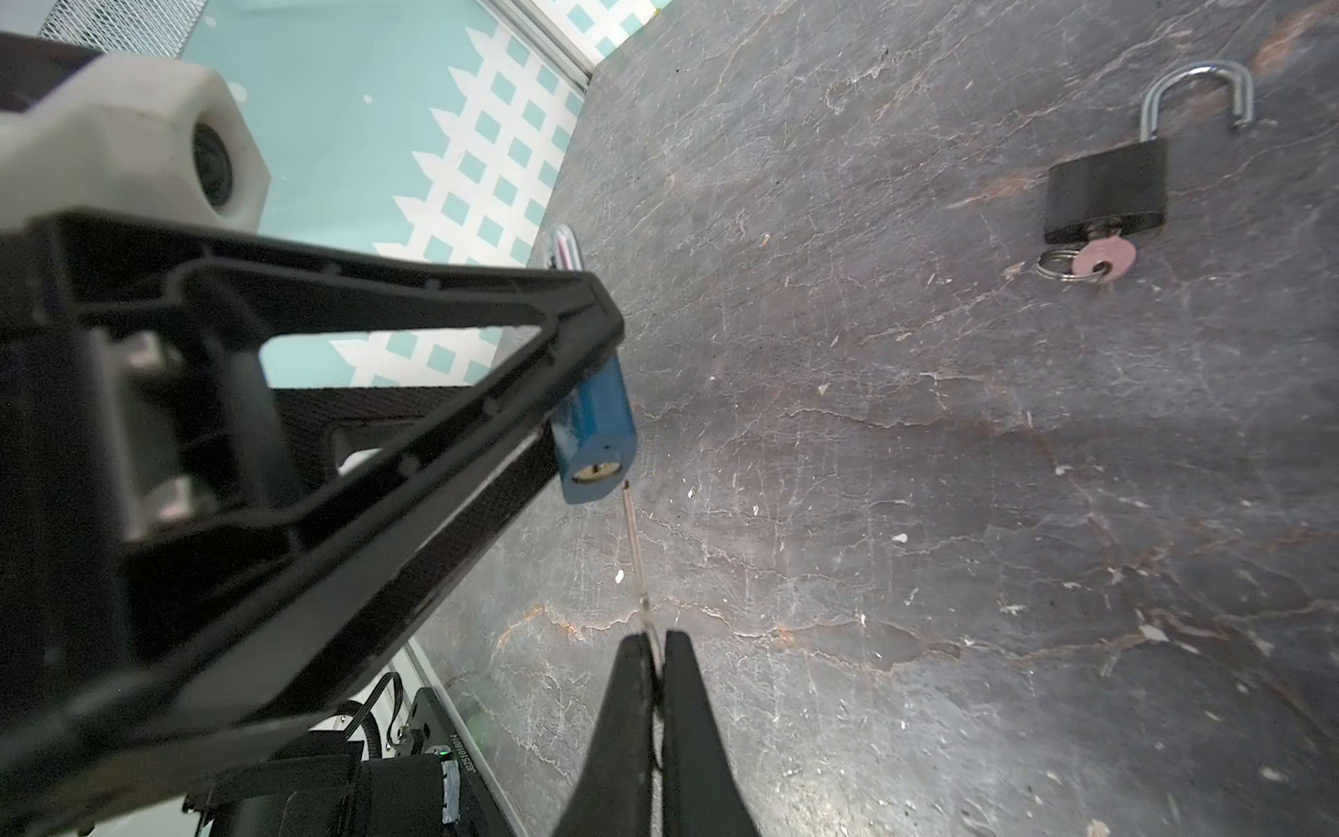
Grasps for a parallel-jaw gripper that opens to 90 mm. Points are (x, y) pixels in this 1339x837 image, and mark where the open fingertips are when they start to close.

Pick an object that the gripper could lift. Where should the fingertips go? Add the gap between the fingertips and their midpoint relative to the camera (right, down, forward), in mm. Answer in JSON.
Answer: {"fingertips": [[1013, 225], [1216, 179]], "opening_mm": 54, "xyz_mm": [167, -68, 175]}

